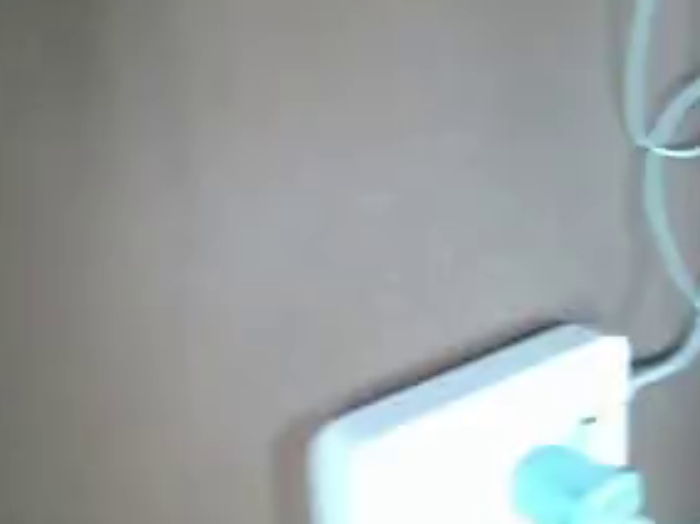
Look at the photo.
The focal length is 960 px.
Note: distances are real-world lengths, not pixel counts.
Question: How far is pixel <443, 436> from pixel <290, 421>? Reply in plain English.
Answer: Roughly 7.0 cm in a straight line.

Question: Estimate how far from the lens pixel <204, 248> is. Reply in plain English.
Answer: I'd say 35.6 cm.

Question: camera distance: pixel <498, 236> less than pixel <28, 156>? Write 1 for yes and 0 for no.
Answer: 0

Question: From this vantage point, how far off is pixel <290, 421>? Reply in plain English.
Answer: Pixel <290, 421> sits about 40.0 cm away.

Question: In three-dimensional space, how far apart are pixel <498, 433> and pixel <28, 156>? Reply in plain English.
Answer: About 25.1 cm, straight-line.

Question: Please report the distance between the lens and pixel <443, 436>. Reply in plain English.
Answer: I'd estimate 42.3 cm.

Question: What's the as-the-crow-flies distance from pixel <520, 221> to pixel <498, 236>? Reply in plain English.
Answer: About 1.7 cm, straight-line.

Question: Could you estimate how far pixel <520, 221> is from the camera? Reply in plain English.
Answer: Roughly 47.5 cm.

